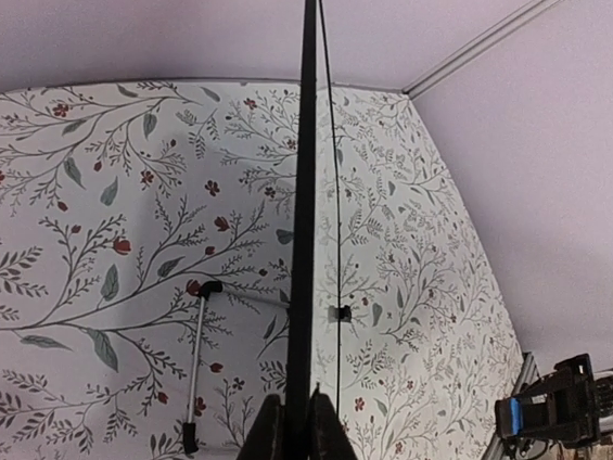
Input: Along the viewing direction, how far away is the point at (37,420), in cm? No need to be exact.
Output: 19 centimeters
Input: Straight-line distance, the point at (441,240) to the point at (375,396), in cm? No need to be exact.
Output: 34 centimeters
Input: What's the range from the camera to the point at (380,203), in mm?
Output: 560 millimeters
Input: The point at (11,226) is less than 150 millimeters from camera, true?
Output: no
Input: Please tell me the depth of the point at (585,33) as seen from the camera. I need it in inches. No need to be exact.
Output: 21 inches
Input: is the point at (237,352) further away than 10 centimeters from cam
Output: yes
